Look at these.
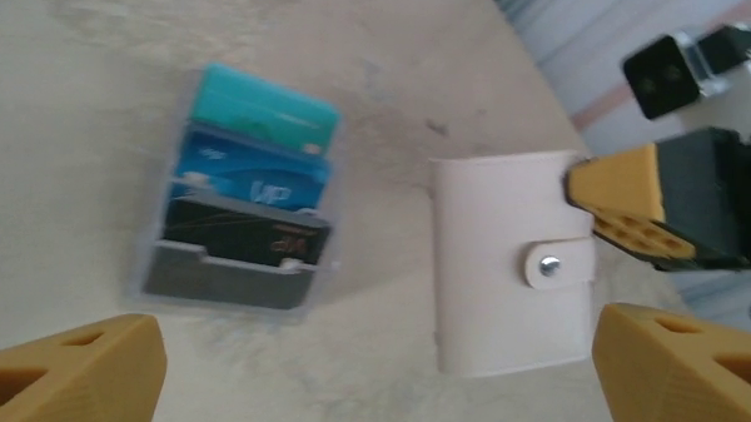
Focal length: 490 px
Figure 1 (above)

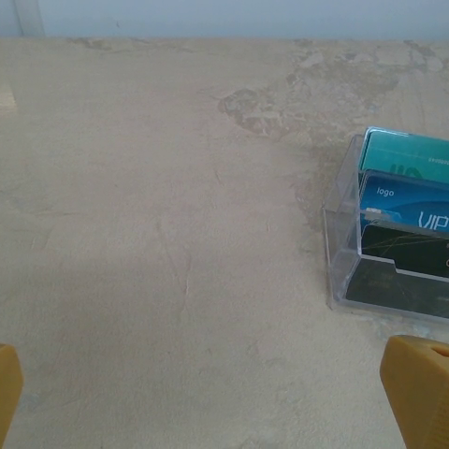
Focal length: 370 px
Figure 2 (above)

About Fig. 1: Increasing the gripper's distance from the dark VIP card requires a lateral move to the right.
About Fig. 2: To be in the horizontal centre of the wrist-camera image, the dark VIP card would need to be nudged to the left.
